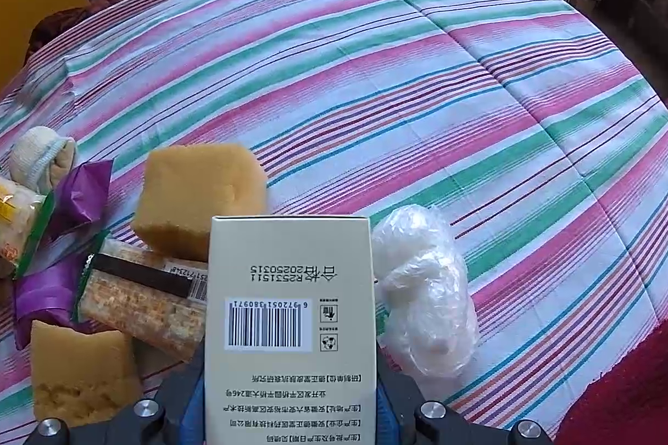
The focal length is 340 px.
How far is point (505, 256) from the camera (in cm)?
15.5
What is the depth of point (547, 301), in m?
0.142
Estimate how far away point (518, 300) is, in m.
0.146
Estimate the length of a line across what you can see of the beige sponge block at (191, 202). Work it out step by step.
Actual size ≈ 6.9 cm
Edge pixels: (138, 202), (266, 202)
Size in pixels = 266 − 138 = 128 px
